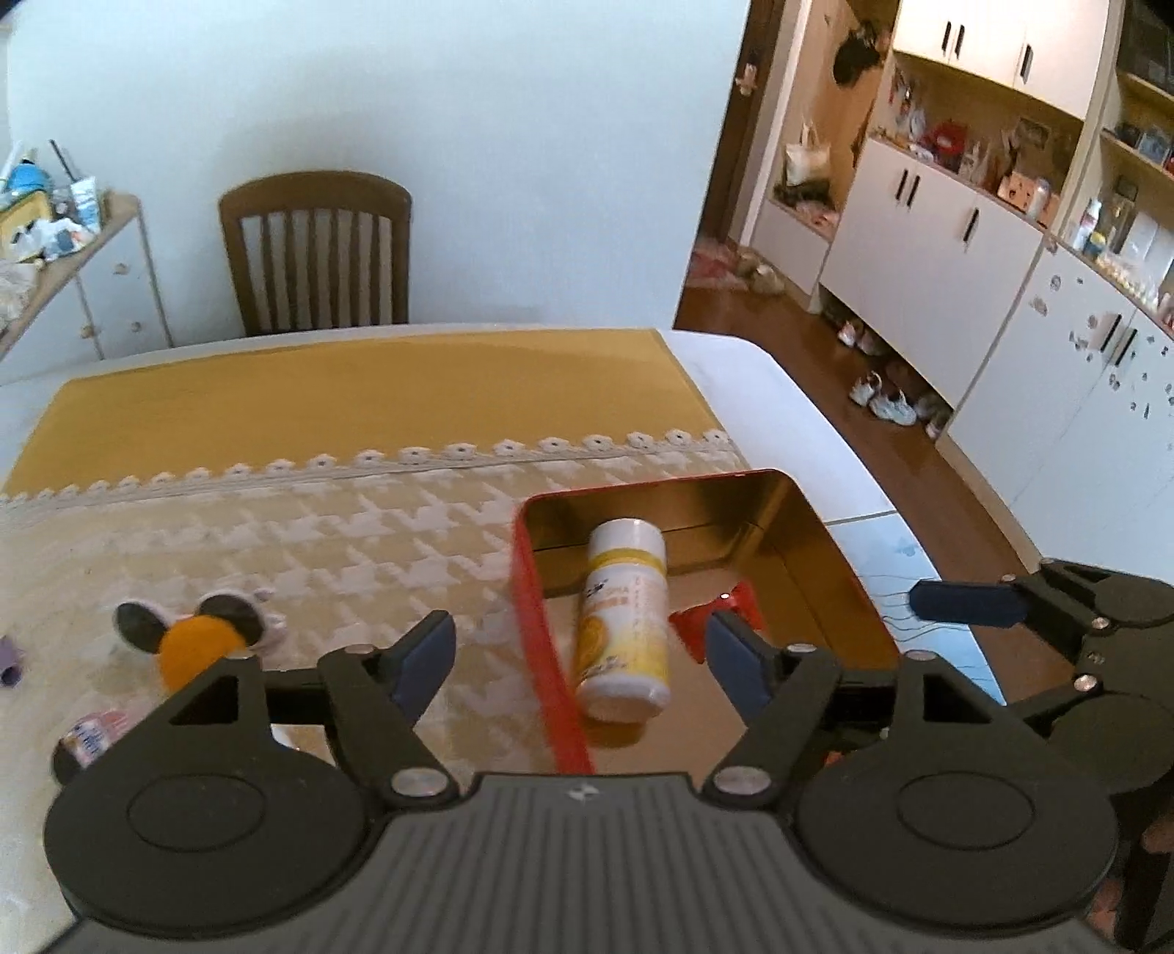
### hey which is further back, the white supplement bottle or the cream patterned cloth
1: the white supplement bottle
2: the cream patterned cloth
2

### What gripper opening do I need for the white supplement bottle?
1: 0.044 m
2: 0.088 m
1

